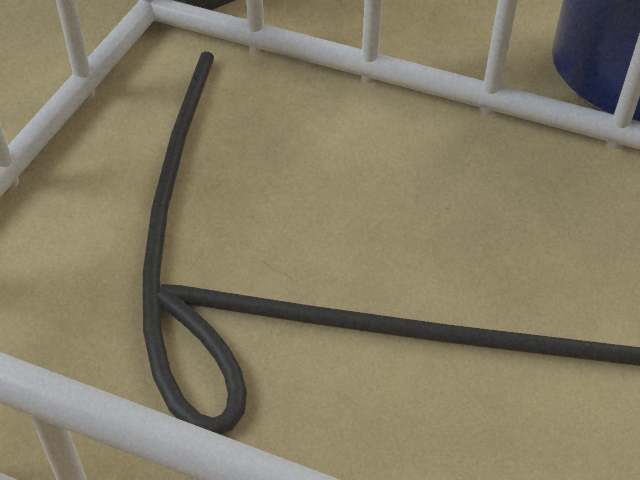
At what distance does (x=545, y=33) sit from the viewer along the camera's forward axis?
1.282 feet

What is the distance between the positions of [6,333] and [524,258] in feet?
0.533

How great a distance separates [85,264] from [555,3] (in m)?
0.224

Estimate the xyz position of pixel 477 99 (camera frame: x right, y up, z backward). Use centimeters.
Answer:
(5.7, 5.1, -35.3)

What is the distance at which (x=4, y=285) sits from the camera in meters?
0.303

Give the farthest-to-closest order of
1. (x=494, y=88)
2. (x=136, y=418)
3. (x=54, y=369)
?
(x=494, y=88) → (x=54, y=369) → (x=136, y=418)

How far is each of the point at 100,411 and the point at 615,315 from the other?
0.173 m

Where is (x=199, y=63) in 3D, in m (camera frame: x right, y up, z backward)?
(-0.046, 0.067, -0.368)

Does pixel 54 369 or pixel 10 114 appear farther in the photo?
pixel 10 114

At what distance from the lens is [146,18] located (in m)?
0.381

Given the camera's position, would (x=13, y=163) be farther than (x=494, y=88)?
No

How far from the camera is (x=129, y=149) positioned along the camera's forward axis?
0.344 meters

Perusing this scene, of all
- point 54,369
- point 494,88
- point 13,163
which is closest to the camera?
point 54,369

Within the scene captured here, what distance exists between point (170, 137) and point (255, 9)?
63 mm

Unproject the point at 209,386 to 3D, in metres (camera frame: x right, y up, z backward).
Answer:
(-0.032, -0.042, -0.279)

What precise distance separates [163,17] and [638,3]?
179 millimetres

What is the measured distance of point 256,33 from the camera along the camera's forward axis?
373mm

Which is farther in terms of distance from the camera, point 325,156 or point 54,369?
point 325,156

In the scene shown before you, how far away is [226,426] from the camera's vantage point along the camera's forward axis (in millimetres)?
266

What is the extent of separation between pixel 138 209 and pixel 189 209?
17mm

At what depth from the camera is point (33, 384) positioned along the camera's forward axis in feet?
0.626

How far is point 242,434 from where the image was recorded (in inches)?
10.60

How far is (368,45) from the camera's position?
0.356 meters
